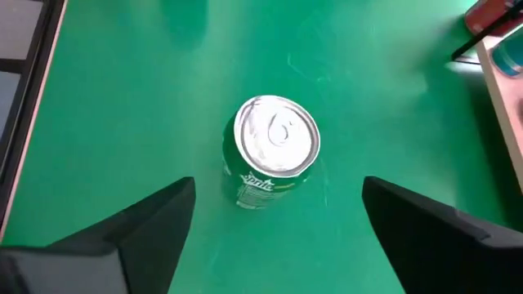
### The can located at (274, 151): how far in front of the fingers, along the direction the hand points?
2.0 inches

